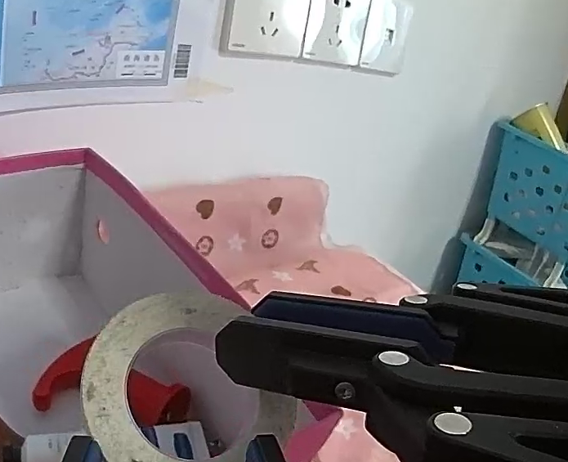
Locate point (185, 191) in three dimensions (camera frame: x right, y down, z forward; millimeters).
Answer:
(-82, -34, 420)

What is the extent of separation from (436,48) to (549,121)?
0.994 feet

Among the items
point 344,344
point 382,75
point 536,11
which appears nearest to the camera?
point 344,344

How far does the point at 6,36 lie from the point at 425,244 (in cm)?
69.5

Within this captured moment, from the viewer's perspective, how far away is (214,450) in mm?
240

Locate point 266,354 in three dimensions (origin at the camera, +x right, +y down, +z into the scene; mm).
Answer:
(-4, 30, 121)

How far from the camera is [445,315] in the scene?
0.452 ft

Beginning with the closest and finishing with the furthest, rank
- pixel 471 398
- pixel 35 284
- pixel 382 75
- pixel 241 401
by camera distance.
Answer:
pixel 471 398, pixel 241 401, pixel 35 284, pixel 382 75

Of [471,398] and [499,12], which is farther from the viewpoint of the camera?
[499,12]

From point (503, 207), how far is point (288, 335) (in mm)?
812

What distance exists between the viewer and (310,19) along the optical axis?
434mm

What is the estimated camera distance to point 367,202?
25.36 inches

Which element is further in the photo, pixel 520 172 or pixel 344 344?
pixel 520 172

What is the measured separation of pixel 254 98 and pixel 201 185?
93 millimetres

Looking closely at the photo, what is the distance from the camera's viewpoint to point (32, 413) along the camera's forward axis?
242mm

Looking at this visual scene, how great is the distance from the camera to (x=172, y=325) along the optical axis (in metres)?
0.134

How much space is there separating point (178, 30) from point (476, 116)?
1.757 ft

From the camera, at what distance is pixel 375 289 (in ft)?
1.528

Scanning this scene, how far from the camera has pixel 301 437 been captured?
0.171 metres

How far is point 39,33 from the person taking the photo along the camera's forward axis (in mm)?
288

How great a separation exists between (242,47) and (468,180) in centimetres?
54.7

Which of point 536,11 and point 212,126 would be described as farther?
point 536,11

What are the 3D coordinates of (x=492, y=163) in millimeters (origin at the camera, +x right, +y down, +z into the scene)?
(382, -133, 859)
